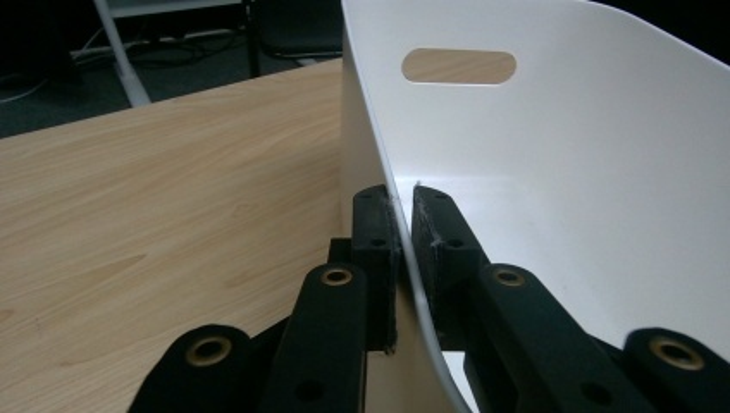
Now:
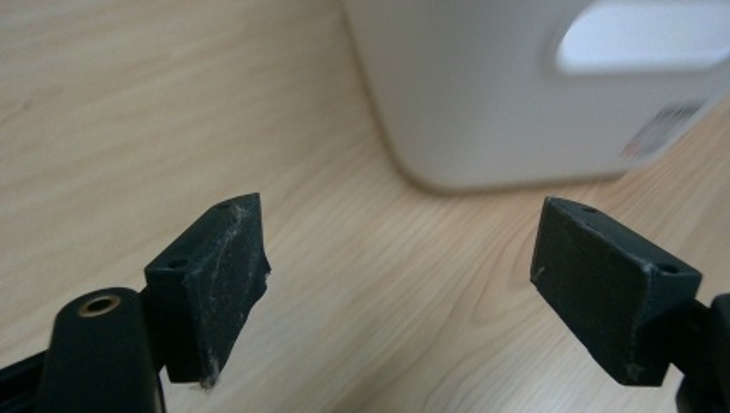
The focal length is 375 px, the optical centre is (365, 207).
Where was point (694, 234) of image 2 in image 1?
out of view
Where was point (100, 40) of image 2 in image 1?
[77, 230]
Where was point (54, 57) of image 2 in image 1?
[20, 257]
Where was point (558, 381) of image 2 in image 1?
out of view
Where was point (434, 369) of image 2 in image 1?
out of view
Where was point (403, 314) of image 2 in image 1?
out of view
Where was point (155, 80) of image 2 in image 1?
[122, 294]
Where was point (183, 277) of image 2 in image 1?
on the gripper
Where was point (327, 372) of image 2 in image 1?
out of view
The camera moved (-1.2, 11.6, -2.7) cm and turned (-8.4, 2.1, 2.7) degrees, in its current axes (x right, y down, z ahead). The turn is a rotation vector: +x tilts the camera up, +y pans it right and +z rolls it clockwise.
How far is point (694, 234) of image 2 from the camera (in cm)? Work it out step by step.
Same point in image 1: out of view, so can't triangulate
Depth: about 20.7 cm
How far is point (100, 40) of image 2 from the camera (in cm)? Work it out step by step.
Same point in image 1: (77, 230)
Lens distortion: small
Without the rotation = (77, 230) rotated by (8.4, -2.1, -2.7) degrees = (55, 189)
Shift in y = 189 - 40 = 149 px
Pixels from centre = 189 - 207 = -18 px
Depth = (focal length * move down - pixels from centre * move ahead) / shift = (375 * 11.6 - (-18) * (-2.7)) / 149 = (4350 - 48.6) / 149 = 4301.4 / 149 = 28.9 cm
